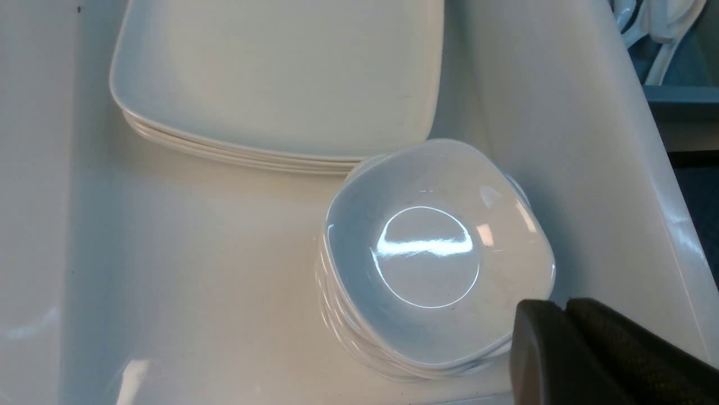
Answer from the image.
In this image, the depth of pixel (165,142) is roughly thirty-seven centimetres.
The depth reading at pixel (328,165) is thirty-seven centimetres.
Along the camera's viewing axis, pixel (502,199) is thirty-one centimetres out.
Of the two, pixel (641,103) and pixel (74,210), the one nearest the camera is pixel (641,103).
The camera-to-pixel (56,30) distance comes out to forty centimetres.
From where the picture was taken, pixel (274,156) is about thirty-six centimetres away.
